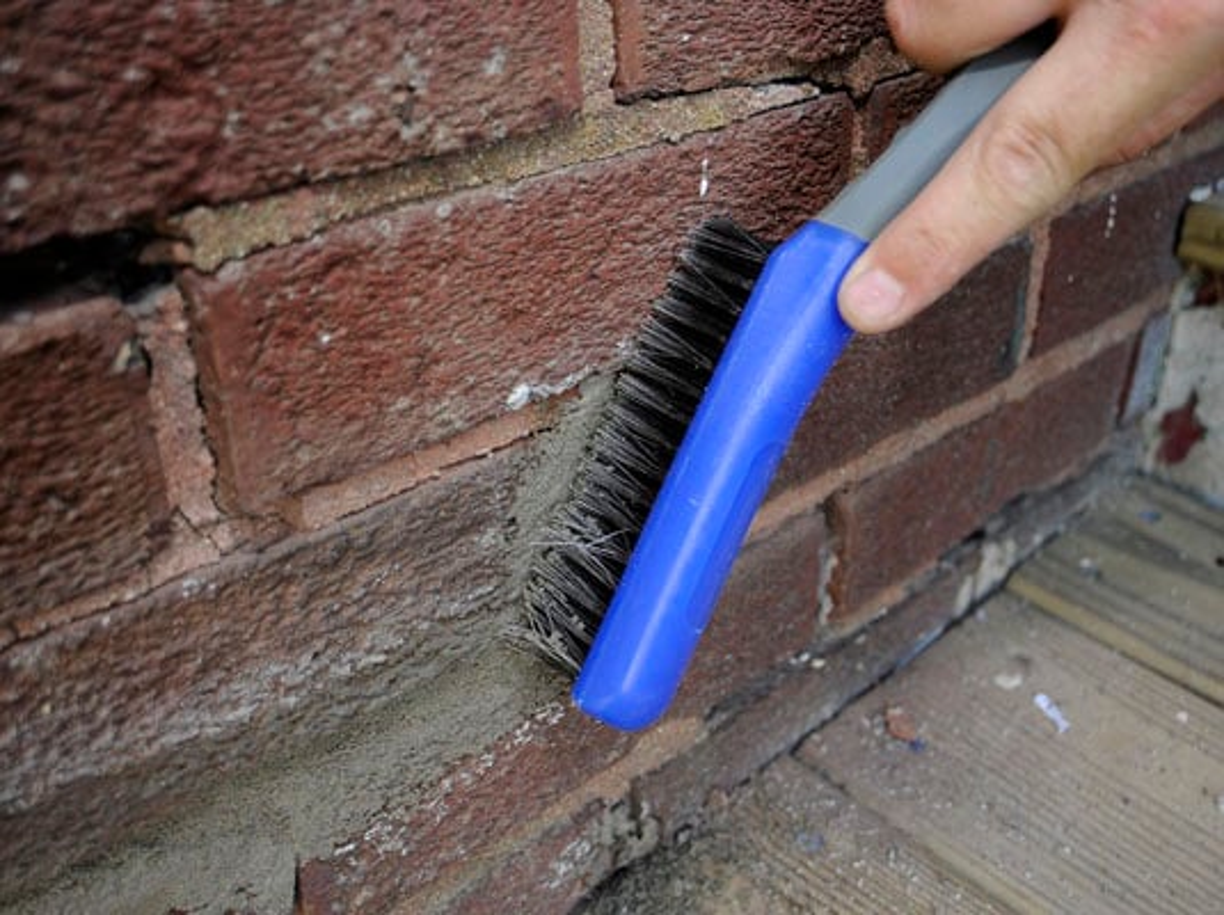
What's the blue brush handle's width?
Answer: About 25 millimeters.
What's the length of the vector from the black bristle at (637, 440) to the blue brush handle at (721, 479)?
Answer: Roughly 45 millimeters in a straight line.
Roughly how long would you say the black bristle is?
Answer: About 128 millimeters.
In this image, is the black bristle narrower than 9 millimeters? Write 1 for yes and 0 for no.
Answer: 0
